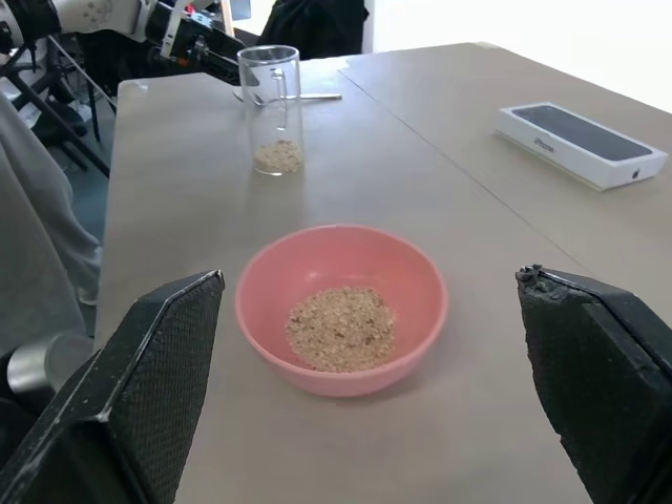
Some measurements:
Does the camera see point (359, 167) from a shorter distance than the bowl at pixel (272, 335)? No.
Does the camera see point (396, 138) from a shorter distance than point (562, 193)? No.
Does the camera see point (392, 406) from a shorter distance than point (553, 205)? Yes.
